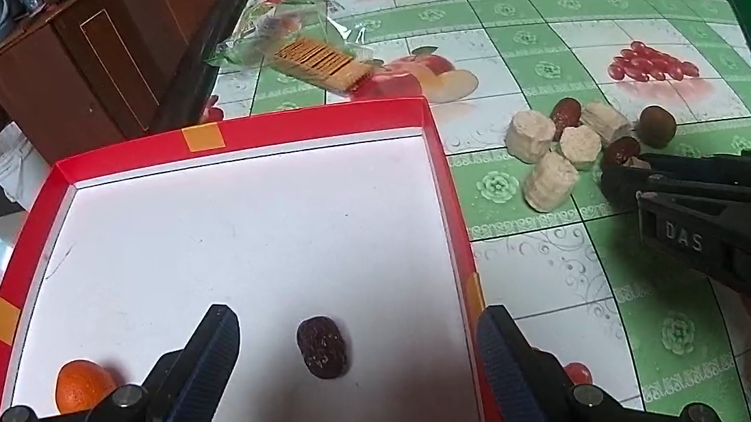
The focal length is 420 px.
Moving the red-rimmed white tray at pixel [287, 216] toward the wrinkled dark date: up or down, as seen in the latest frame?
down
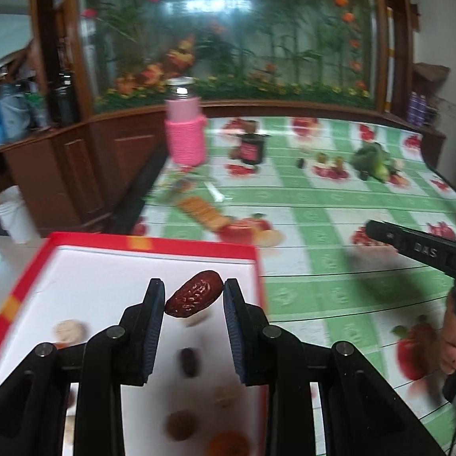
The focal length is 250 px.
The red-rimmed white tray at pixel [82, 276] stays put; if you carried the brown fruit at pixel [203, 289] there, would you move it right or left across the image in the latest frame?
left
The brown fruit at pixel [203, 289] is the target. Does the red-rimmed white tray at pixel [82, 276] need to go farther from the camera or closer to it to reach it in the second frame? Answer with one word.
closer
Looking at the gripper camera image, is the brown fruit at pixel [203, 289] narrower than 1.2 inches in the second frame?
yes
